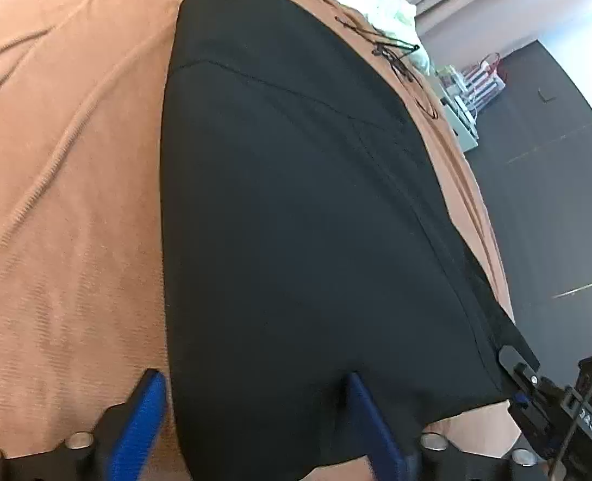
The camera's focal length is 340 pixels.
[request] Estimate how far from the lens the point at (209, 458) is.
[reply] 11.3 cm.
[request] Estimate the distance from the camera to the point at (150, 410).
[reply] 8.0 cm.
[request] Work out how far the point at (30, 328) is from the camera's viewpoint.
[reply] 10.2 cm.
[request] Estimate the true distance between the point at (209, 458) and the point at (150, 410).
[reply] 5.3 cm.
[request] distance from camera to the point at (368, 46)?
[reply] 64.3 cm.
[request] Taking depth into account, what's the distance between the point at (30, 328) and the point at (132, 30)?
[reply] 24.6 cm.
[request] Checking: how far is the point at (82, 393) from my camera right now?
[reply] 10.5 cm.
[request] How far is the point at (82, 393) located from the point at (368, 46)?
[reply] 77.4 cm.
